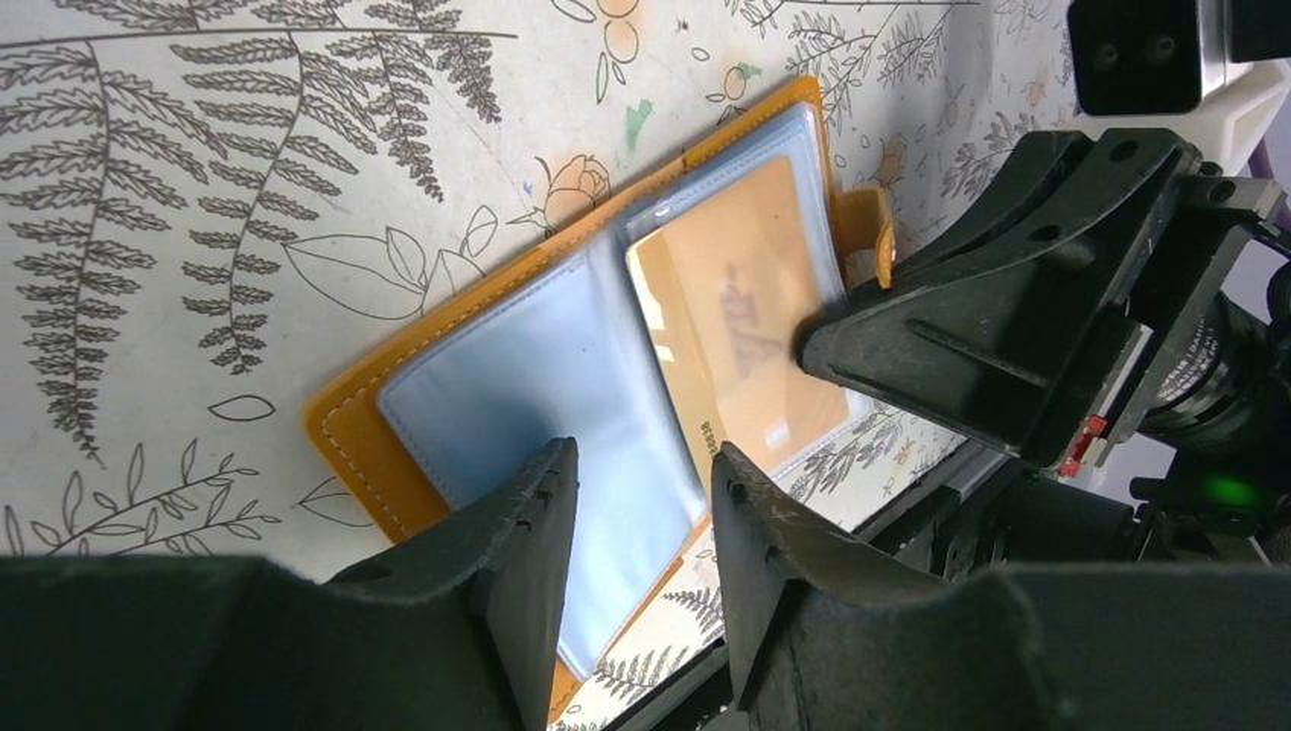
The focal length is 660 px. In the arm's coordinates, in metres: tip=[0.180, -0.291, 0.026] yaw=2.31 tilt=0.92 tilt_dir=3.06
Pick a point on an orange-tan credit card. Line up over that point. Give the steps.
Orange-tan credit card: at (746, 328)
Spot straight below the gripper: (601, 438)
Error right in the picture ~ 0.046 m
Error up in the picture ~ 0.021 m
Picture right, in the arm's axes = (cos(yaw), sin(yaw)) = (cos(2.31), sin(2.31)) = (-0.674, 0.739)
Picture up, in the arm's axes = (-sin(yaw), cos(yaw)) = (-0.739, -0.674)
Move = error right * picture right + error up * picture up = 0.046 * (-0.674, 0.739) + 0.021 * (-0.739, -0.674) = (-0.047, 0.020) m
Goal = tip + move = (0.180, -0.291) + (-0.047, 0.020) = (0.133, -0.271) m
Distance to move = sqrt((-0.047)**2 + 0.020**2) = 0.051 m
Lined up before the move (within 0.02 m)? 0.051 >= 0.02, so no
